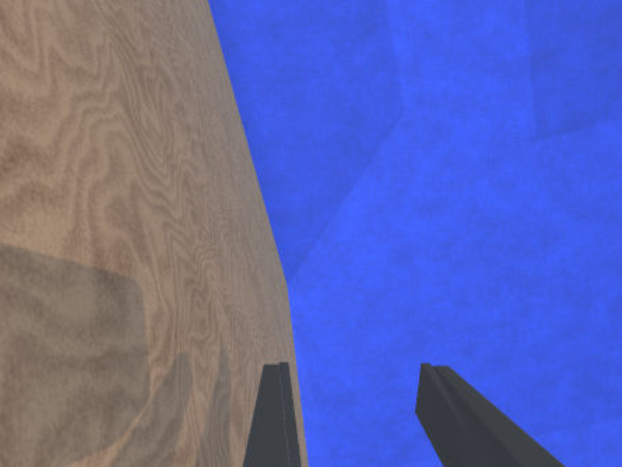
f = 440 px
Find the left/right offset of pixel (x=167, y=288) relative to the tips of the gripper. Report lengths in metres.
left by 0.061 metres
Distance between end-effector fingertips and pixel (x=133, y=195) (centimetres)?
11.5 centimetres
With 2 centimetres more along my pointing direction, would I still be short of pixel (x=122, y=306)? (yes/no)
yes
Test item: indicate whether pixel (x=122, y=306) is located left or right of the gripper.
left
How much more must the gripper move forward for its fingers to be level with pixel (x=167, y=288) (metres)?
0.084 metres
